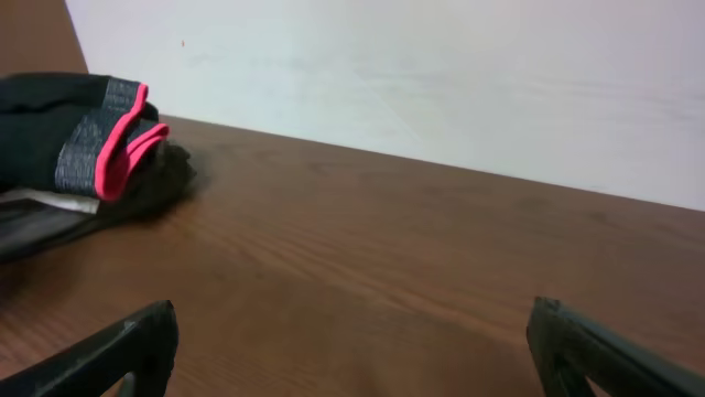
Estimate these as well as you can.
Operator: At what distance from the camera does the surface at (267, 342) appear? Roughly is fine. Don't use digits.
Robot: two hundred ninety-seven millimetres
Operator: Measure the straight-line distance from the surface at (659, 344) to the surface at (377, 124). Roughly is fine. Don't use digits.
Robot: four hundred sixty-nine millimetres
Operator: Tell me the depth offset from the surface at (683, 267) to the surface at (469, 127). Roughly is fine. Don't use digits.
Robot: one hundred seventy-nine millimetres
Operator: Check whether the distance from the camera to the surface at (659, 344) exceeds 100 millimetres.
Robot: yes
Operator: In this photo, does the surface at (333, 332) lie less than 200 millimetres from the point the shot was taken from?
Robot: no
